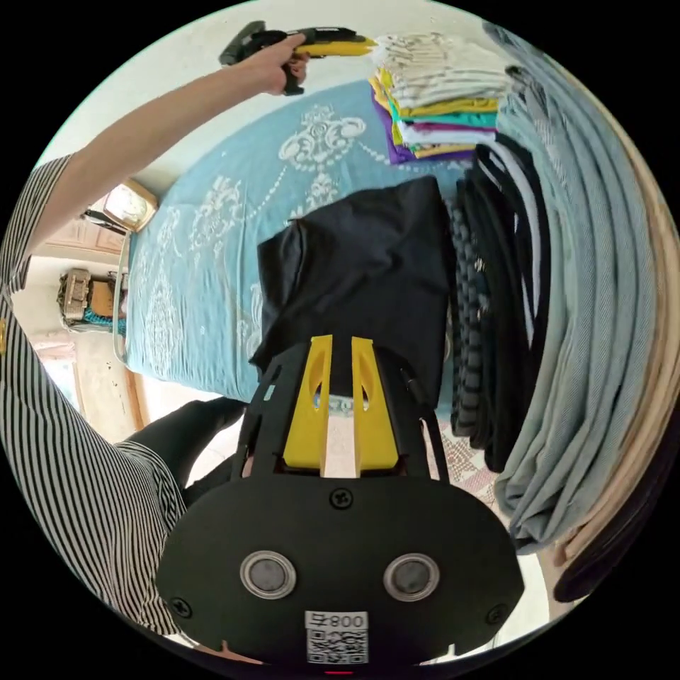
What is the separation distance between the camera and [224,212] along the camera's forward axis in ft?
1.618

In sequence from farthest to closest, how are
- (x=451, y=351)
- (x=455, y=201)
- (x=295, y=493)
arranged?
(x=451, y=351), (x=455, y=201), (x=295, y=493)

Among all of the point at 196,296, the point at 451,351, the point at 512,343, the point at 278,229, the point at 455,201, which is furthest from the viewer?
the point at 196,296

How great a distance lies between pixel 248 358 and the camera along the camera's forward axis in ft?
1.462

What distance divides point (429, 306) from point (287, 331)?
0.787 ft

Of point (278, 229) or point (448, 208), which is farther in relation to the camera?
point (278, 229)

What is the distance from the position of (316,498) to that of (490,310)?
0.226m

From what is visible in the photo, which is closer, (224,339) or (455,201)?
(455,201)

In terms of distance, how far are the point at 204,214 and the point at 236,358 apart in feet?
1.901

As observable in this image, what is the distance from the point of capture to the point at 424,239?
0.251 meters

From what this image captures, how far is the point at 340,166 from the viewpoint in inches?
13.86

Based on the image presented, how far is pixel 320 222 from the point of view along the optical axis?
319mm

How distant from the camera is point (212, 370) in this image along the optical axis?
501mm

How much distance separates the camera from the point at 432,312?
26.7 cm

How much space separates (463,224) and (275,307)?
1.085 ft

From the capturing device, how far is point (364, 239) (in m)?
0.295

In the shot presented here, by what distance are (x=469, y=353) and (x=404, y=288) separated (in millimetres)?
132

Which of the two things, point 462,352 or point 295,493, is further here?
point 462,352

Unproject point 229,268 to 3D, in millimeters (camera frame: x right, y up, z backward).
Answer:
(-309, 216, -477)

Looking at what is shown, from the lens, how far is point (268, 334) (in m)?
0.345

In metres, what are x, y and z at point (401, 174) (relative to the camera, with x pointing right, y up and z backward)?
(0.126, 0.354, -0.308)

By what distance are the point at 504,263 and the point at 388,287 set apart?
17.3cm

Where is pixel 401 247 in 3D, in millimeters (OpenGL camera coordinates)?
(93, 148, -271)
